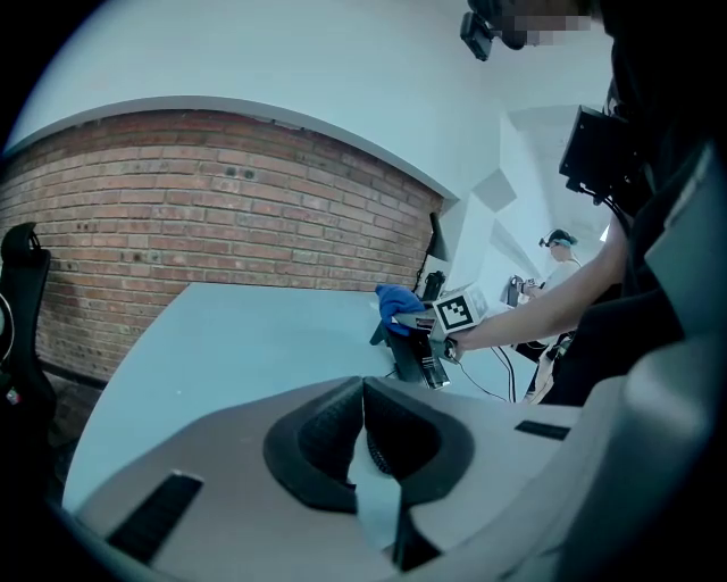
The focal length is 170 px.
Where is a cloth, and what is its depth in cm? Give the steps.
Pixel: (398, 301)
Opposite edges: (382, 326), (407, 288)
Size in pixels = √((407 - 382)² + (326 - 288)²) = 45 px
Real size ≈ 10.5 cm
Distance from the camera = focal length · real size / size in pixels = 170 · 10.5 / 45 = 39.7 cm
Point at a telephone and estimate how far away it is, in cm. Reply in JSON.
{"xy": [415, 358], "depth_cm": 36.6}
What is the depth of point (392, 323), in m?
0.388
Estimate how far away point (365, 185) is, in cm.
72.9
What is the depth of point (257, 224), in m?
0.582
